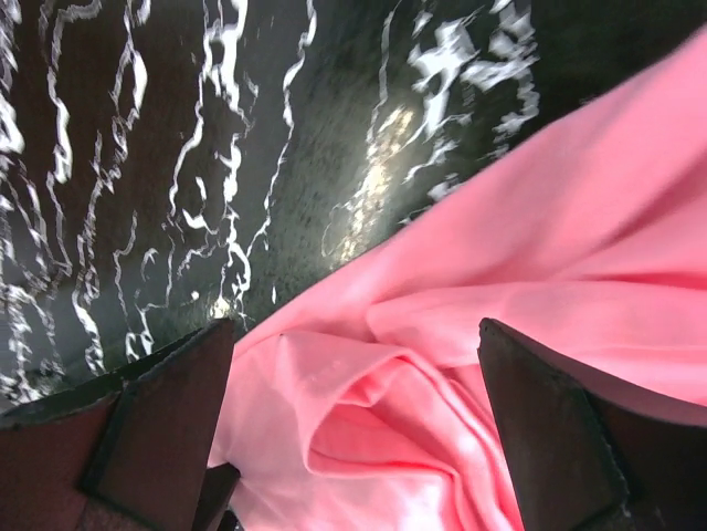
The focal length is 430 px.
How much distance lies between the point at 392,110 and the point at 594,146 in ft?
0.253

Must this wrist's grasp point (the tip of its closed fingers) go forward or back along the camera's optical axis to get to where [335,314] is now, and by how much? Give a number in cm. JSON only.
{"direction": "forward", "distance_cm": 6.7}

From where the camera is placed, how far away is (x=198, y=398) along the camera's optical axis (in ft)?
0.383

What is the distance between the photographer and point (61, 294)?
1.065 feet

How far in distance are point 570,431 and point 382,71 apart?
0.480 feet

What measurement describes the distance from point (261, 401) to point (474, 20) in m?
0.214

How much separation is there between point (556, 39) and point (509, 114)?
0.027m

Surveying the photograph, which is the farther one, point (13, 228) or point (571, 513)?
point (13, 228)

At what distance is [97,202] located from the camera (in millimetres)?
272

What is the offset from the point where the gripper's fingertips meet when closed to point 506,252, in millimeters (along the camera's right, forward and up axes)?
(61, 23, 26)

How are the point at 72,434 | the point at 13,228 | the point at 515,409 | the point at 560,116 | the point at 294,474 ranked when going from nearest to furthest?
the point at 72,434 → the point at 515,409 → the point at 560,116 → the point at 294,474 → the point at 13,228

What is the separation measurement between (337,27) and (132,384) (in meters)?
0.154

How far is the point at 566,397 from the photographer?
8.6cm

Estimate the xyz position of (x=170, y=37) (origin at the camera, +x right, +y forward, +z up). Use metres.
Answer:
(-0.091, 0.209, 0.114)

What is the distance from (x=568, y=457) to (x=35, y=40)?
326 mm

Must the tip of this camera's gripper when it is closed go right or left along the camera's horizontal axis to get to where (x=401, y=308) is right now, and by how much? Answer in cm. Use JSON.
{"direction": "right", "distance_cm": 2.1}

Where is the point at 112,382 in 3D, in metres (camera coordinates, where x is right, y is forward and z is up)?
(-0.052, 0.090, -0.023)

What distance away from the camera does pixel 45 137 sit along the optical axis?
0.891ft

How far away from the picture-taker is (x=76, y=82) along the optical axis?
24.5 cm

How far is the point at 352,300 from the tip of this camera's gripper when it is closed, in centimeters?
5.9

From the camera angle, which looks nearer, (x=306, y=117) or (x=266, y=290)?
(x=306, y=117)

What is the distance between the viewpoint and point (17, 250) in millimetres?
329

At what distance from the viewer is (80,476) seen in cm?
6.8

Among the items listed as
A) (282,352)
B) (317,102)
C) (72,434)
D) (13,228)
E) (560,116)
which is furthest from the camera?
(13,228)

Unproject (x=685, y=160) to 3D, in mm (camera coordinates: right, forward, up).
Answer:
(102, 133, 34)

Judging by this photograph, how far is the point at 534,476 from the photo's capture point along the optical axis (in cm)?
10.3

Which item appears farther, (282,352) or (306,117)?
(282,352)
